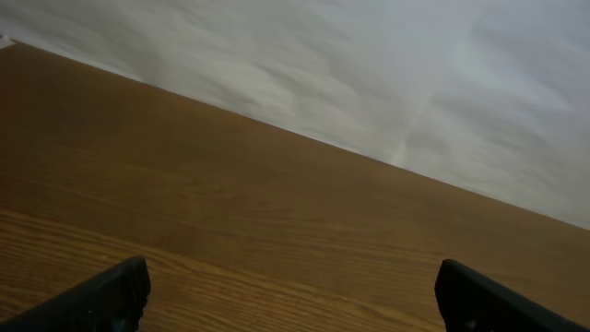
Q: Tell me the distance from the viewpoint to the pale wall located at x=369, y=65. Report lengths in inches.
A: 22.9 inches.
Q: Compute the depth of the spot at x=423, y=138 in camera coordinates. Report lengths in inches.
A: 25.7 inches.
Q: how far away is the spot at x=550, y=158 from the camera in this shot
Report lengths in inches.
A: 26.0 inches.
